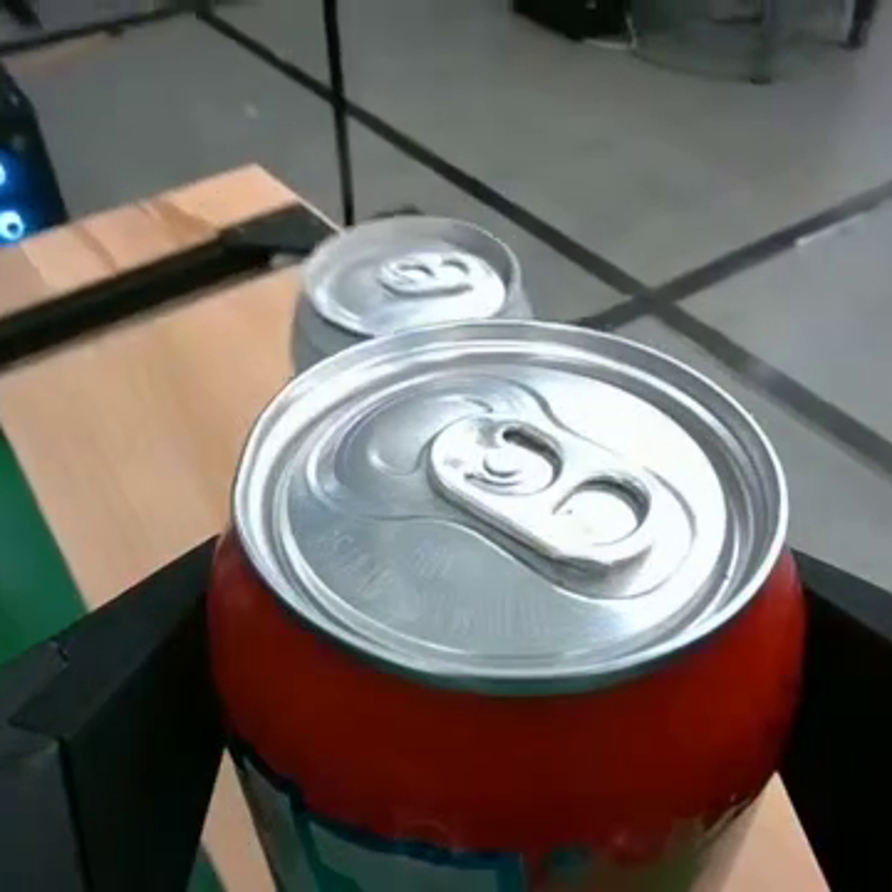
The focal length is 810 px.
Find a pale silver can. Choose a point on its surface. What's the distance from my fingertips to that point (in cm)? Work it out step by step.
Where the fingertips would meet: pixel (509, 578), depth ≈ 10.9 cm
Pale silver can: pixel (410, 273), depth ≈ 20.2 cm
Ahead = object depth - fingertip depth = 20.2 - 10.9 = 9.3 cm
Right of the fingertips ≈ -1.6 cm
Down from the fingertips ≈ -6.0 cm
Distance = sqrt(ahead^2 + right^2 + down^2) = sqrt(9.3^2 + (-1.6)^2 + (-6.0)^2) = 11.2 cm
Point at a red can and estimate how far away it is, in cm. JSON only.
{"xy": [509, 595], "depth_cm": 7.0}
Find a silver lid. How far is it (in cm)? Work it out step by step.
Pixel: (509, 506)
Edge pixels: (234, 507), (786, 507)
Apparent span = 786 - 234 = 552 px
Real span ≈ 5.3 cm
Depth = focal length * real span / apparent span = 810 * 5.3 / 552 = 7.8 cm
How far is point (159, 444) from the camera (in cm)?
33.4
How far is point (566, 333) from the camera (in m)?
0.097
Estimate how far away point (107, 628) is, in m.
0.076
